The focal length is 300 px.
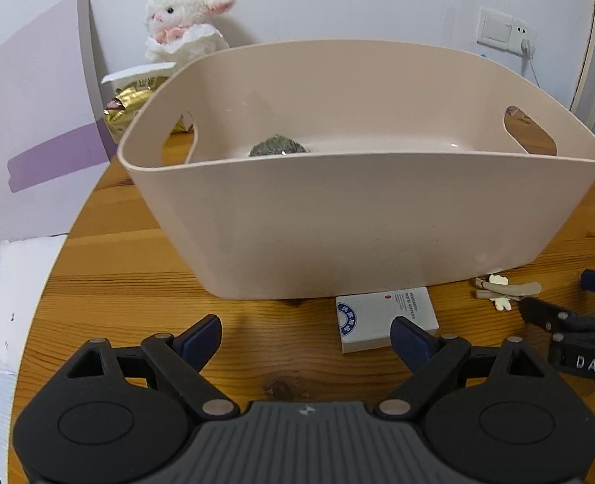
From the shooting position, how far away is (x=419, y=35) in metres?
0.460

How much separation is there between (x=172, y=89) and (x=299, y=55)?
0.122m

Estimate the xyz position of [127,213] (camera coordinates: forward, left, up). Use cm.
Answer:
(27.0, 17.2, 2.9)

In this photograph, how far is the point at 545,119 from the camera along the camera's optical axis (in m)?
0.168

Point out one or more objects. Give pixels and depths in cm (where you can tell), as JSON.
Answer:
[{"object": "beige plastic bin", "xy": [362, 210], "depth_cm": 11.9}, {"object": "beige hair clip", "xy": [504, 291], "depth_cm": 17.5}, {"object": "gold packet", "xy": [135, 105], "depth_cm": 34.6}, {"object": "green packet", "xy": [278, 147]}, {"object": "white plush lamb", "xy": [183, 22], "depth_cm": 34.7}, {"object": "white card box", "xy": [385, 317]}]

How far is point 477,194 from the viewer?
0.369 feet

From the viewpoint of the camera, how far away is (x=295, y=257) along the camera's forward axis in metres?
0.147

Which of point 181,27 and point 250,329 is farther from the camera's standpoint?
point 181,27

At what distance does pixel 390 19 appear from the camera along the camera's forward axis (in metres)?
0.439

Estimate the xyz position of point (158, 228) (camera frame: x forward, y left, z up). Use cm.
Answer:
(25.2, 12.5, 1.2)

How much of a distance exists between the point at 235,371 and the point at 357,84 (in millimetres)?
267

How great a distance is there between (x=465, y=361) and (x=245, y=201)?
97mm

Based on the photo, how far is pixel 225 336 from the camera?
18.2cm

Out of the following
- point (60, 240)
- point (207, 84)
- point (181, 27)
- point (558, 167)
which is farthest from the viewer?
point (60, 240)

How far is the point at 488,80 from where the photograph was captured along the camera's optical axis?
22.5 centimetres

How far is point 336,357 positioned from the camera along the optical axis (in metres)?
0.169

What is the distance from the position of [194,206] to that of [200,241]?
2.6 cm

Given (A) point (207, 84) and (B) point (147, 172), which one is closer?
(B) point (147, 172)
